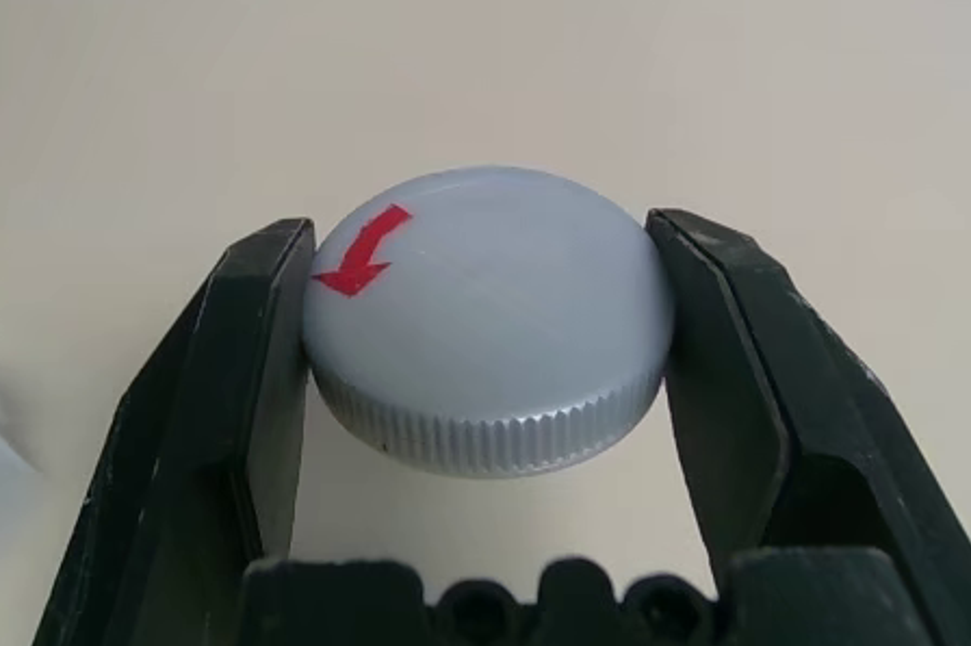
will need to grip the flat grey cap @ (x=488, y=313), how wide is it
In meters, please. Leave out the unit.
0.048
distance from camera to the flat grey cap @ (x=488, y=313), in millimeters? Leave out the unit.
109
